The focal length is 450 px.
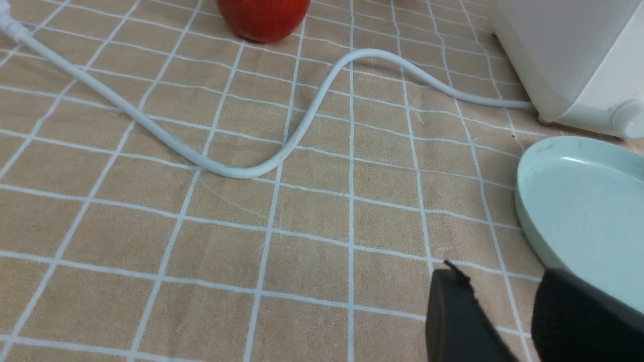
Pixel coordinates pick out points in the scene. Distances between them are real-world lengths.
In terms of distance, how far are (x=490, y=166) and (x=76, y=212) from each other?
280 mm

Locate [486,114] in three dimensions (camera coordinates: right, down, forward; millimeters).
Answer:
(143, -64, 404)

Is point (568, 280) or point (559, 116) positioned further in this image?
point (559, 116)

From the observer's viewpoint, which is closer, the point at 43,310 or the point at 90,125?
the point at 43,310

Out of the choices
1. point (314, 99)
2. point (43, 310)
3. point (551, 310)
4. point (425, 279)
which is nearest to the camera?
point (551, 310)

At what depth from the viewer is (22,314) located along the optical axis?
18.8 cm

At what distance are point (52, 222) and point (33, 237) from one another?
0.035 feet

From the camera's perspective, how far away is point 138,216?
0.236m

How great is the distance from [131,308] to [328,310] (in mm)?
93

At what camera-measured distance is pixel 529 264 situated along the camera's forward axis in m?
0.284

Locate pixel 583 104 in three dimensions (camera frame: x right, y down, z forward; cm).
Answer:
(20.5, -6.6, 36.3)

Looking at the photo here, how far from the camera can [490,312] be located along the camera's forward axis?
0.254 m

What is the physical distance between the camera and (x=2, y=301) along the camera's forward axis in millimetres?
188

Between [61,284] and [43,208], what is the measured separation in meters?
0.045

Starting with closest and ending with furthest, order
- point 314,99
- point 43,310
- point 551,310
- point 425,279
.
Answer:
point 551,310 → point 43,310 → point 425,279 → point 314,99

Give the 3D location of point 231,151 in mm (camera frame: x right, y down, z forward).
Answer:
(-59, -22, 287)

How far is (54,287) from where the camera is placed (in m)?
0.199

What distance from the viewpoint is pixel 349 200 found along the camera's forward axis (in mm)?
287

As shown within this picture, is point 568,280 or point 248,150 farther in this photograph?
point 248,150

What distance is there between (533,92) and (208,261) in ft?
1.063

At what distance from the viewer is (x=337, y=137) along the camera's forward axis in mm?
325

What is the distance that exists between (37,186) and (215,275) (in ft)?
0.330

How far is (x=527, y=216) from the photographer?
296 millimetres
